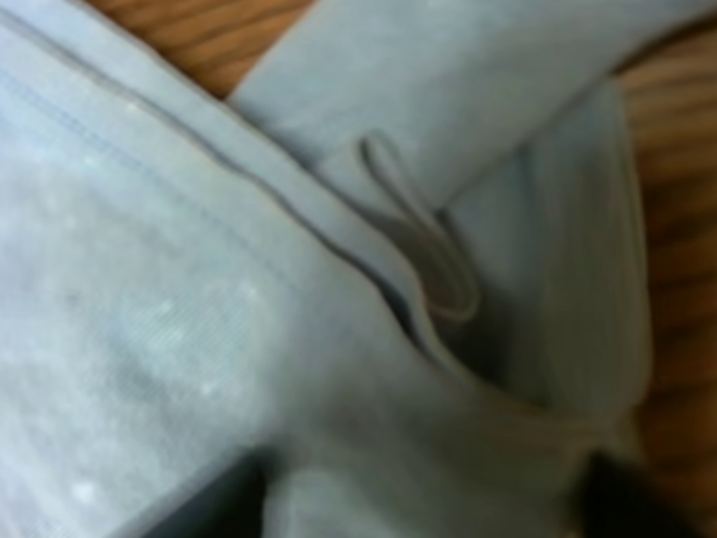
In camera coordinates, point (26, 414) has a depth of 127mm.
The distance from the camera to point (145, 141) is 112mm.
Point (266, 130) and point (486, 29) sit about 42mm from each other.
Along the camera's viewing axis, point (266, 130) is 106mm out.
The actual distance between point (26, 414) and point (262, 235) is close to 65mm.
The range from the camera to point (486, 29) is 92mm.
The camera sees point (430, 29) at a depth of 95mm.
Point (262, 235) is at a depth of 107mm.
